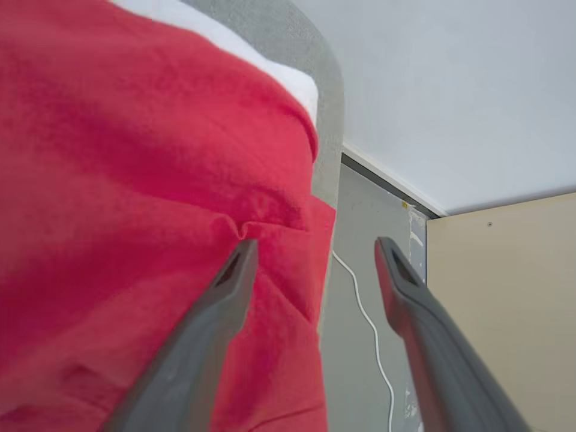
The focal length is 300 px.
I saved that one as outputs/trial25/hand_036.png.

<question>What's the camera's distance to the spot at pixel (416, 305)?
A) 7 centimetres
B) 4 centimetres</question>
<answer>A) 7 centimetres</answer>
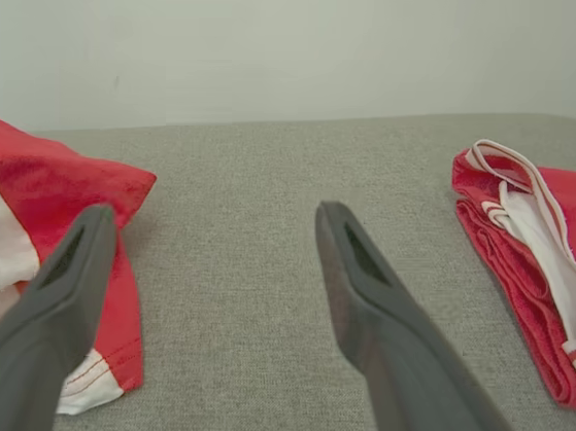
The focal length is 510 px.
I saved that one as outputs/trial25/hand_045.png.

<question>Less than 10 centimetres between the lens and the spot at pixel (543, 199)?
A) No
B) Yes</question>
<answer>A) No</answer>
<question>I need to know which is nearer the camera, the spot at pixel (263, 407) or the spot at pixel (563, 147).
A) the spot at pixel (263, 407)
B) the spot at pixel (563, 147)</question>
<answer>A) the spot at pixel (263, 407)</answer>
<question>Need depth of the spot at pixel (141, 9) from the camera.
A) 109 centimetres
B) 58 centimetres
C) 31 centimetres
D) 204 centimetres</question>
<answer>B) 58 centimetres</answer>
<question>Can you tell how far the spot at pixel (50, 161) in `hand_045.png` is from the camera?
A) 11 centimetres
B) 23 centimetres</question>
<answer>B) 23 centimetres</answer>
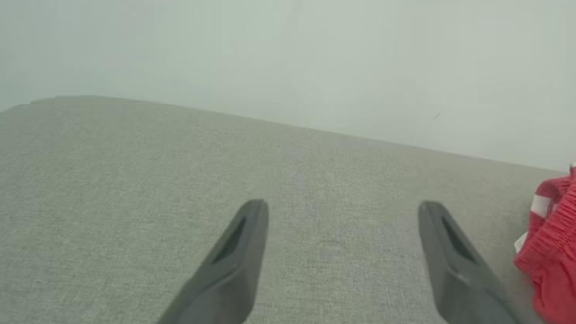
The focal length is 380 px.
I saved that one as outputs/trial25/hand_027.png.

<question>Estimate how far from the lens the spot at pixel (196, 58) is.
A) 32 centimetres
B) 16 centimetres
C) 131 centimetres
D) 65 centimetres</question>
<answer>D) 65 centimetres</answer>
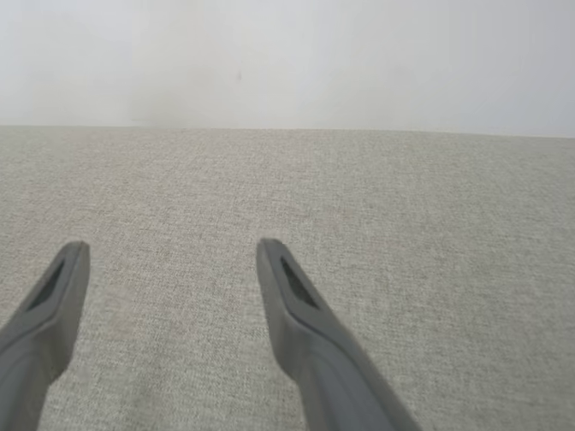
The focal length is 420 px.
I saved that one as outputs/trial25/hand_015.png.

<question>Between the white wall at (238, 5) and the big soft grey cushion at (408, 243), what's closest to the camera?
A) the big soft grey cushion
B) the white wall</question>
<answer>A) the big soft grey cushion</answer>
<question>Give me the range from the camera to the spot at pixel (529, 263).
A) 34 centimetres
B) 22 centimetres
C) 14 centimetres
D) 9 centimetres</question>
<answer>B) 22 centimetres</answer>
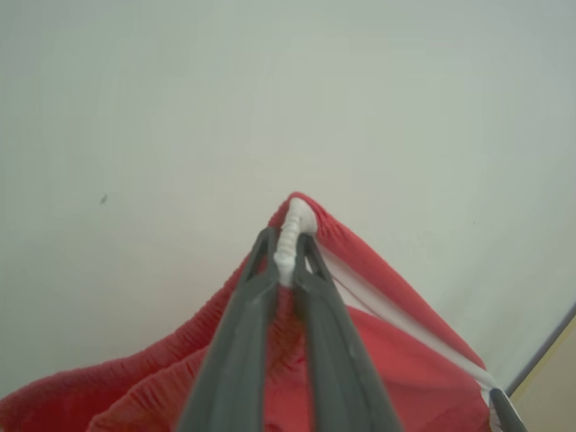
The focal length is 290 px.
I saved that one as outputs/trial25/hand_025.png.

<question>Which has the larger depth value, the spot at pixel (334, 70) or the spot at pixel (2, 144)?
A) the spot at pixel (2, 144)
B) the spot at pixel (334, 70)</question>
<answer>B) the spot at pixel (334, 70)</answer>
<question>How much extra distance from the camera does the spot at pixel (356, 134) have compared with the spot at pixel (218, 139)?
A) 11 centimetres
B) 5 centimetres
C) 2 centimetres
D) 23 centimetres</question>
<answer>A) 11 centimetres</answer>
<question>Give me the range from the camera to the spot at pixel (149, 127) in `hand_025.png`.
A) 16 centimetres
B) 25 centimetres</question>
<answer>B) 25 centimetres</answer>
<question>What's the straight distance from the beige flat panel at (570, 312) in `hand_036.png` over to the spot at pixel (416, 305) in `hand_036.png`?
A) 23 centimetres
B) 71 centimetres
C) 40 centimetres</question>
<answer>B) 71 centimetres</answer>
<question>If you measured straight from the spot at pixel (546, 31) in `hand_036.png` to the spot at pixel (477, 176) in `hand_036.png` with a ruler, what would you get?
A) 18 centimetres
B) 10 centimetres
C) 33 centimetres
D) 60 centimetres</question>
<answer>C) 33 centimetres</answer>
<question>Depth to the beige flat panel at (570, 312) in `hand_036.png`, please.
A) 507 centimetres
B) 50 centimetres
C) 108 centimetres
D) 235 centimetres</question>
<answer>B) 50 centimetres</answer>
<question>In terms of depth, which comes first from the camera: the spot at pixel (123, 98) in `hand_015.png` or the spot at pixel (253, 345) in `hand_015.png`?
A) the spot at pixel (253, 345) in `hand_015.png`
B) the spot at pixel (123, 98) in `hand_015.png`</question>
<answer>A) the spot at pixel (253, 345) in `hand_015.png`</answer>
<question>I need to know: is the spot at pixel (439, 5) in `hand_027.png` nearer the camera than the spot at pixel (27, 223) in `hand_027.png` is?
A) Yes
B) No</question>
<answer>B) No</answer>
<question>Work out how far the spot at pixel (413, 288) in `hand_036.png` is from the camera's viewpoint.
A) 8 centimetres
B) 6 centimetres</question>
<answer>A) 8 centimetres</answer>
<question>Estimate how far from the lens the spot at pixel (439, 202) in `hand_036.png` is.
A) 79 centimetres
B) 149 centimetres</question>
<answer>A) 79 centimetres</answer>
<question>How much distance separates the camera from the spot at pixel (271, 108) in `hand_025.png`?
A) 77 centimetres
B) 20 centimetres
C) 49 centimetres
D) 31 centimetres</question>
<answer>D) 31 centimetres</answer>
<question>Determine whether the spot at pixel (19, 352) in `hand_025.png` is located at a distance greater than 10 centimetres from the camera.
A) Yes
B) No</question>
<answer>A) Yes</answer>
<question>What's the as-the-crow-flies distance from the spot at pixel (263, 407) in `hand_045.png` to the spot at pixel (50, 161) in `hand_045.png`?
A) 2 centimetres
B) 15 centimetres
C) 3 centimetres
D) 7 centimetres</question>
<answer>B) 15 centimetres</answer>
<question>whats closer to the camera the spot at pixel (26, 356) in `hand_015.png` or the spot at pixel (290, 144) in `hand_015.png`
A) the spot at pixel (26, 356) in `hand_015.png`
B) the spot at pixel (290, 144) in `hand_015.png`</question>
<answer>A) the spot at pixel (26, 356) in `hand_015.png`</answer>
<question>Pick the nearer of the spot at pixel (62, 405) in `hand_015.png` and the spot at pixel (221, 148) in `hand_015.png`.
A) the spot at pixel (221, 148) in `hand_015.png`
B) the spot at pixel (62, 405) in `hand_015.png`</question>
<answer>B) the spot at pixel (62, 405) in `hand_015.png`</answer>
